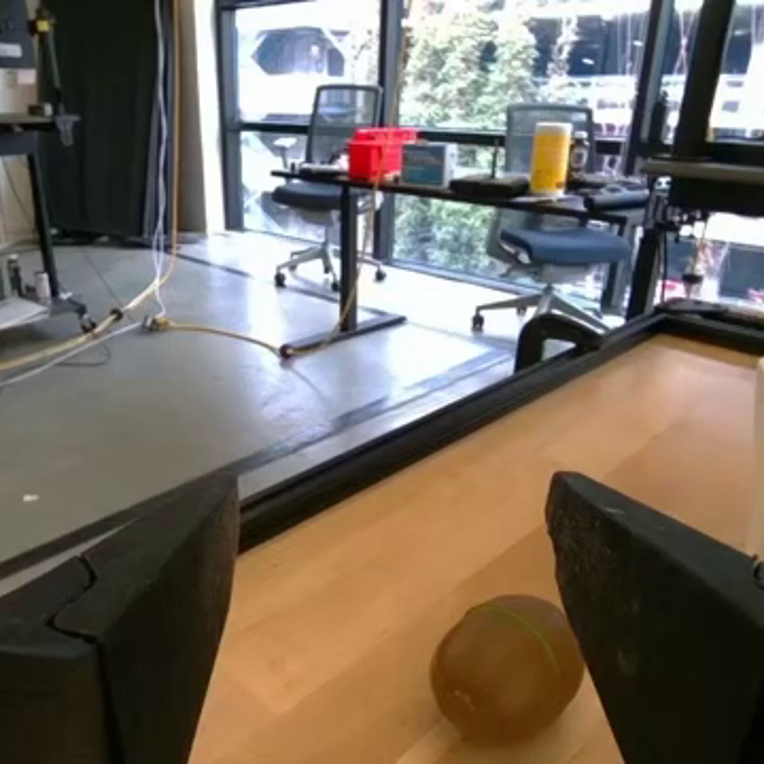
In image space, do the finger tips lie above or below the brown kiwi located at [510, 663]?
Above
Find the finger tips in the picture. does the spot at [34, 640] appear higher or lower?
Lower
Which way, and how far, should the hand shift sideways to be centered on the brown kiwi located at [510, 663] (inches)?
Right 2.2 inches
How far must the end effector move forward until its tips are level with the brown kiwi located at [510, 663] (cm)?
11.2 centimeters
